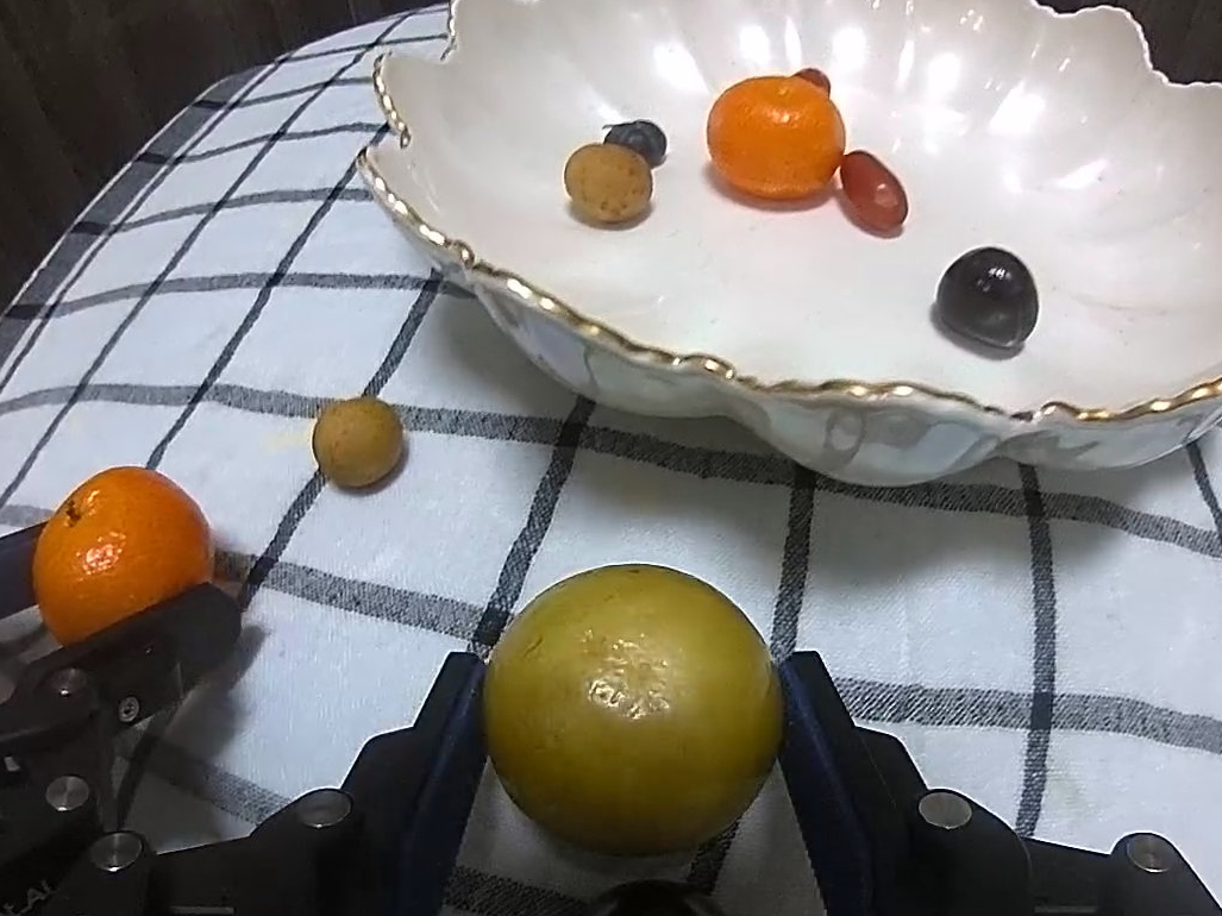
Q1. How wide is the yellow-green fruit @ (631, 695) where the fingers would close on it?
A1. approximately 4.2 cm

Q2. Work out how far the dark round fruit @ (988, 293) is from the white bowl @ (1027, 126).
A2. approximately 13.1 cm

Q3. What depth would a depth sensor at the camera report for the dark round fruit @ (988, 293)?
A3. approximately 17.2 cm

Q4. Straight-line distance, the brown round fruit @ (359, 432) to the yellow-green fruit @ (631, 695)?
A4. approximately 10.8 cm

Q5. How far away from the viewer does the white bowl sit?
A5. approximately 23.9 cm

